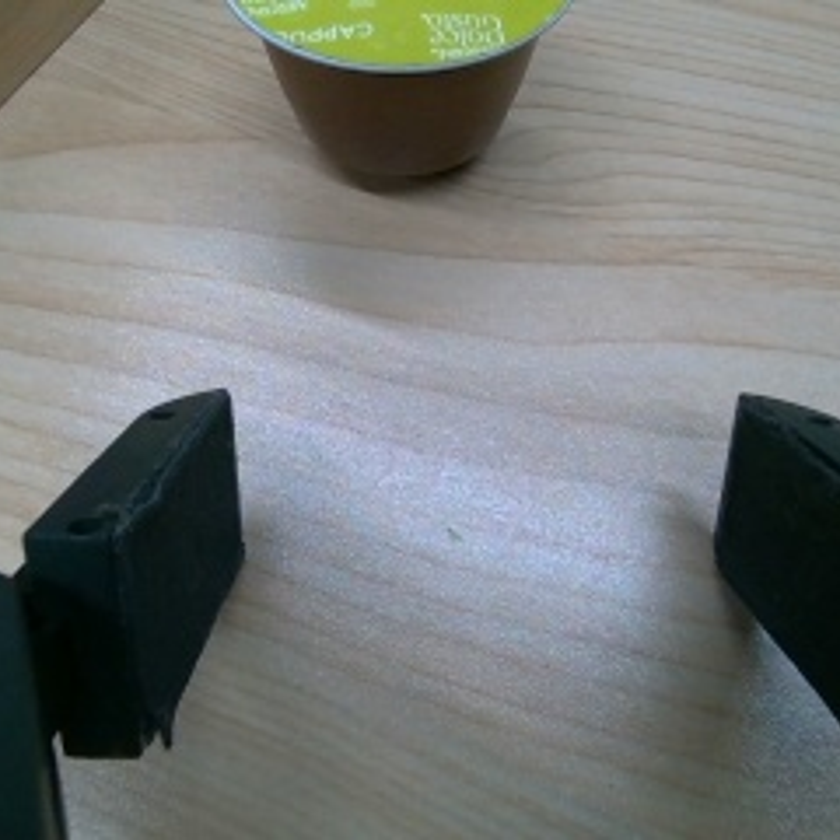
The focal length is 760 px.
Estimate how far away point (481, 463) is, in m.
0.11
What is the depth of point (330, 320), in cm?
12.3
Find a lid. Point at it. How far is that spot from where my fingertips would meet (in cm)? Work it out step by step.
Where the fingertips would meet: pixel (478, 464), depth ≈ 11.2 cm
Lid: pixel (390, 36), depth ≈ 10.2 cm
Ahead = object depth − fingertip depth = 10.2 − 11.2 = -1.0 cm
Right of the fingertips ≈ -1.3 cm
Down from the fingertips ≈ -5.8 cm
Distance = √(ahead² + right² + down²) = √((-1.0)² + (-1.3)² + (-5.8)²) = 6.0 cm
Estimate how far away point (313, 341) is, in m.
0.12
